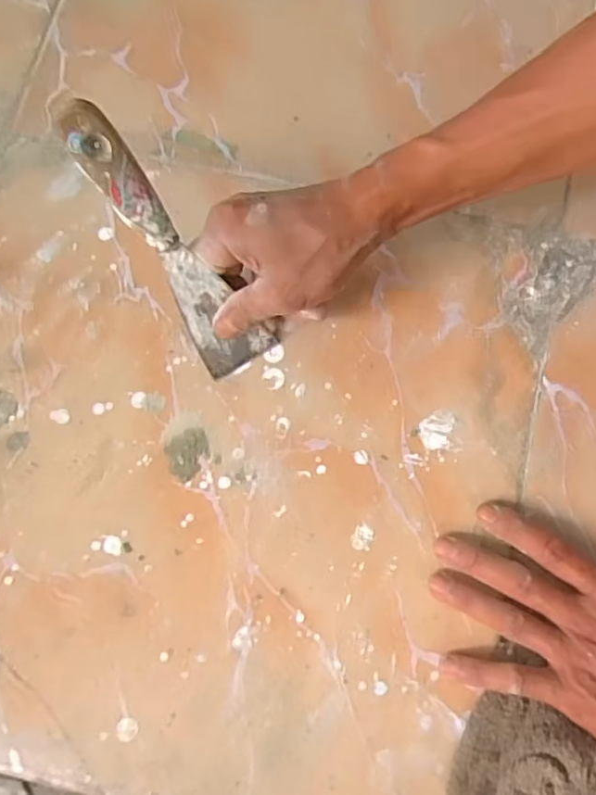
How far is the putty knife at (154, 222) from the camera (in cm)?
35.5
